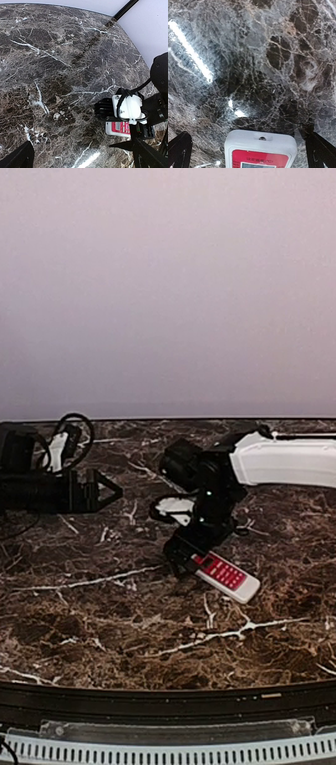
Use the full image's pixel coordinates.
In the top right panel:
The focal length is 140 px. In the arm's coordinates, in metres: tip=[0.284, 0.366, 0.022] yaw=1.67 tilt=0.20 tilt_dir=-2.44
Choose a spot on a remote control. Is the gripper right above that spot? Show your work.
Remote control: pixel (260, 149)
Where the gripper would land: (249, 141)
Offset right in the image ≈ 0.009 m
Offset up in the image ≈ 0.003 m
Image right, in the arm's axes = (cos(yaw), sin(yaw)) = (cos(1.67), sin(1.67)) = (-0.099, 0.995)
Image up, in the arm's axes = (-sin(yaw), cos(yaw)) = (-0.995, -0.099)
Move = offset right · image right + offset up · image up = 0.009 · (-0.099, 0.995) + 0.003 · (-0.995, -0.099) = (-0.004, 0.009) m
Goal = tip + move = (0.284, 0.366) + (-0.004, 0.009) = (0.280, 0.375) m
Length of the move = √((-0.004)² + 0.009²) = 0.010 m
Lined up (within 0.02 m)? 0.010 < 0.02, so yes
